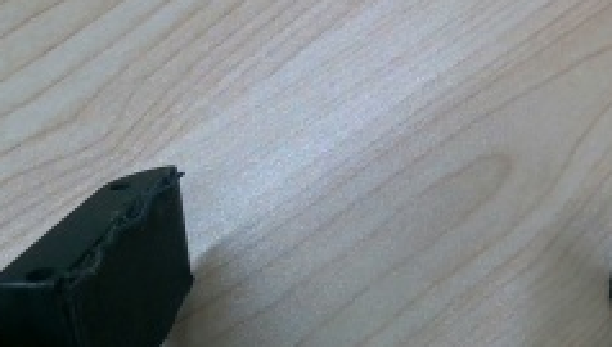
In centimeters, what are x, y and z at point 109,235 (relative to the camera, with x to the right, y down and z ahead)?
(-2.5, 0.8, 7.4)

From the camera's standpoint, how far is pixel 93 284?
0.067 meters

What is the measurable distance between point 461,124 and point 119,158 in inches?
2.81

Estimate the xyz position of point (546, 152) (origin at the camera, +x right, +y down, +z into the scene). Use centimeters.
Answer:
(5.0, -0.4, 11.1)

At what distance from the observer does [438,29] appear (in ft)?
0.423

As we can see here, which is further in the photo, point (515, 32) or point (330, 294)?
point (515, 32)

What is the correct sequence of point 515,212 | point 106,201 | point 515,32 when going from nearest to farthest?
point 106,201 → point 515,212 → point 515,32

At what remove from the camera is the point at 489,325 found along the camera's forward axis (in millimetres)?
96

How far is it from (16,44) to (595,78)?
0.130 meters

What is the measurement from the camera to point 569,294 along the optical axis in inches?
3.84

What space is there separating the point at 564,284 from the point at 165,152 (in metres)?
0.083

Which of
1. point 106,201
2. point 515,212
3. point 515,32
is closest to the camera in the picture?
point 106,201

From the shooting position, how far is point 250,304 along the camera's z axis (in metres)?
0.103

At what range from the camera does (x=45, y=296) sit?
63 mm

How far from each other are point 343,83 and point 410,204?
32 mm

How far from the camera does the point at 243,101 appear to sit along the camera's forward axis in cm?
12.4

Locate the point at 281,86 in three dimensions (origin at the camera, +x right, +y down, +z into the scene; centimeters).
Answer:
(-0.5, -1.9, 12.5)

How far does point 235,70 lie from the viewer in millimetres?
128

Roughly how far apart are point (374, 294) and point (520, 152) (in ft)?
0.140

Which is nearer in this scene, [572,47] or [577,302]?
[577,302]

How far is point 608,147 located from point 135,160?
98 mm

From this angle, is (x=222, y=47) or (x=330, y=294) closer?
(x=330, y=294)

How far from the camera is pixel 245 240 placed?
4.28 inches
